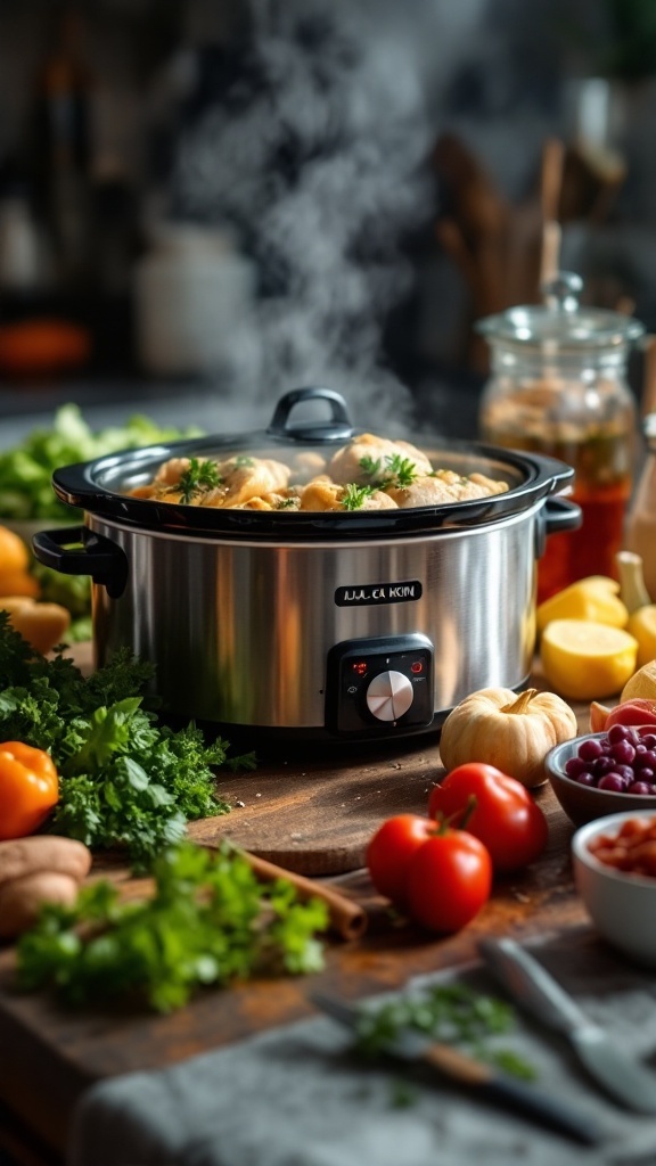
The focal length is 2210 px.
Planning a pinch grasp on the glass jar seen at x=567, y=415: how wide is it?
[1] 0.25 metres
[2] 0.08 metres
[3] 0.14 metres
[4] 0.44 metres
[3]
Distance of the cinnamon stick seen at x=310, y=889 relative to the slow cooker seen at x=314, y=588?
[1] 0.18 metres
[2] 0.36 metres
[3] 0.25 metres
[3]
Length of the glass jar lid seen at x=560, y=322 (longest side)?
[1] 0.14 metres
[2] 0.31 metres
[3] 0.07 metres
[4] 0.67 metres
[1]
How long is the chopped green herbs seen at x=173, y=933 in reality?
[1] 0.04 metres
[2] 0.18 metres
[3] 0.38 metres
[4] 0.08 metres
[2]
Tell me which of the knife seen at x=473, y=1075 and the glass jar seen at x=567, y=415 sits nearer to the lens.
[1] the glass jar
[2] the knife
[2]
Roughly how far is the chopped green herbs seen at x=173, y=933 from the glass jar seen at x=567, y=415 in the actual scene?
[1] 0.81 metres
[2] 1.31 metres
[1]
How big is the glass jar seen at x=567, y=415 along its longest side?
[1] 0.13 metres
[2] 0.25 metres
[2]
